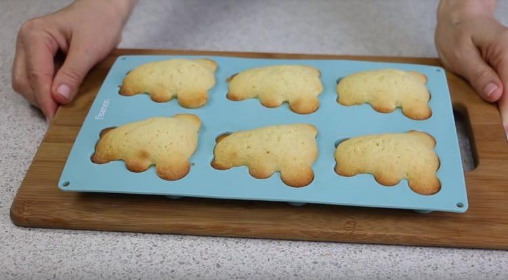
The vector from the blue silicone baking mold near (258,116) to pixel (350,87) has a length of 81 millimetres.
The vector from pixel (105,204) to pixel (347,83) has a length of 220 millimetres.
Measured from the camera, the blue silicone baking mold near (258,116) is 617 millimetres away.
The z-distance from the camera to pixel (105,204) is 572 millimetres.
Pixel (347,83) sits 637 millimetres from the camera.
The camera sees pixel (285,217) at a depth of 559 millimetres.
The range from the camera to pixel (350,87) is 632 millimetres.
